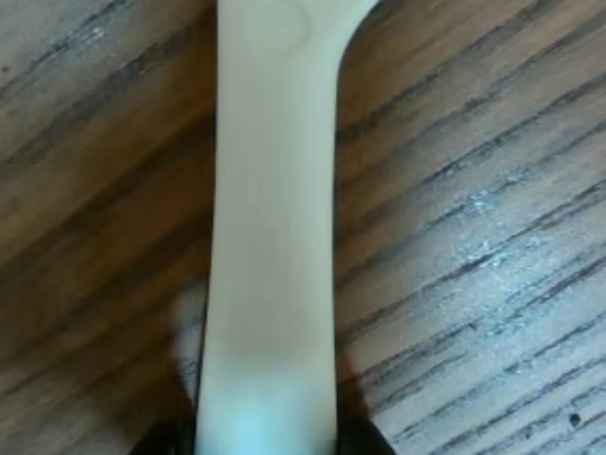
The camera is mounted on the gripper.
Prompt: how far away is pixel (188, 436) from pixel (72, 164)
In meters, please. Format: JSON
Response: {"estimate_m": 0.038}

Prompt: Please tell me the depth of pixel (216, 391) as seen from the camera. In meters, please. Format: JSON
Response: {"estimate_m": 0.088}

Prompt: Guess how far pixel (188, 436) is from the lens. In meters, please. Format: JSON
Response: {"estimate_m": 0.090}

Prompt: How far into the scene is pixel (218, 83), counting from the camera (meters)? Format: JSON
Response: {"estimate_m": 0.074}

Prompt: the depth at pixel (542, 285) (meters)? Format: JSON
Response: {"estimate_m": 0.088}

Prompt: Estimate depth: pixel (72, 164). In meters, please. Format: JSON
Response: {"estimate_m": 0.077}

